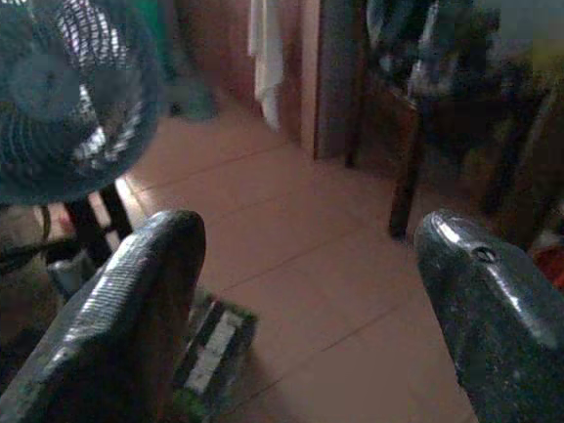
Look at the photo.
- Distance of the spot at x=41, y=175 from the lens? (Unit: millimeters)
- 407 millimeters.
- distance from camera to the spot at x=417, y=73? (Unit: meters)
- 0.941 meters.
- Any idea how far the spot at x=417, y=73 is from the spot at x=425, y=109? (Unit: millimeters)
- 107 millimeters.
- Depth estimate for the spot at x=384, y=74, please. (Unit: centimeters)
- 103.5 centimeters.
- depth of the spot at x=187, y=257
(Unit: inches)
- 3.5 inches.
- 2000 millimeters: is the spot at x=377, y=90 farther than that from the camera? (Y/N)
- N.
